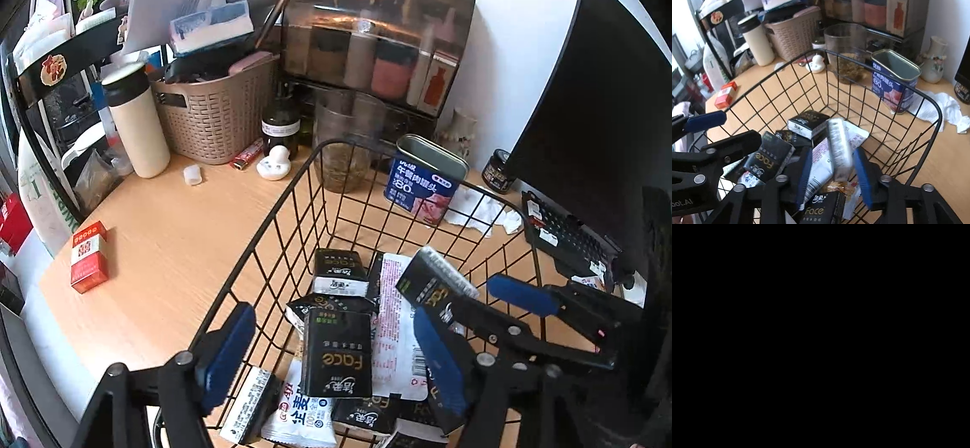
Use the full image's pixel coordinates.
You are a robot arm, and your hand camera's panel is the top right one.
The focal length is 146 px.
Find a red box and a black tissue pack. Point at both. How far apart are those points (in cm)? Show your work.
Red box: pixel (726, 94), depth: about 34.3 cm
Black tissue pack: pixel (809, 123), depth: about 22.2 cm
Gap in the image plane: about 28.1 cm
Depth gap = 34.3 - 22.2 = 12.1 cm
Distance = sqrt(gap in the image plane^2 + depth gap^2) = sqrt(28.1^2 + 12.1^2) = 30.6 cm
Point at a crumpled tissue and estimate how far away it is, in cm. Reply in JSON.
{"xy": [948, 110], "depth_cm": 23.6}
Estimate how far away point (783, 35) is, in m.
0.329
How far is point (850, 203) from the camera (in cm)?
15.4
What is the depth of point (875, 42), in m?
0.266
